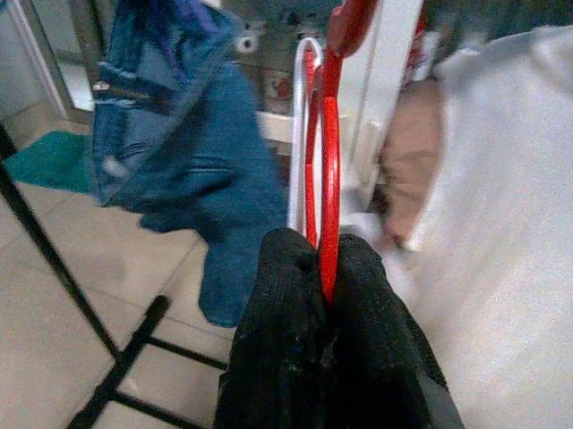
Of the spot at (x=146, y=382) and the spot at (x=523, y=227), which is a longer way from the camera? the spot at (x=146, y=382)
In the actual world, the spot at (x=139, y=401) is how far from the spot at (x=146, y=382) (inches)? 1.6 inches
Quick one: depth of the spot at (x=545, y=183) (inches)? 9.5 inches
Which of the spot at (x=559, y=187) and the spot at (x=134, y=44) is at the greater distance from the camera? the spot at (x=134, y=44)
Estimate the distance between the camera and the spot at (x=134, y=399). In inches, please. 31.2 inches
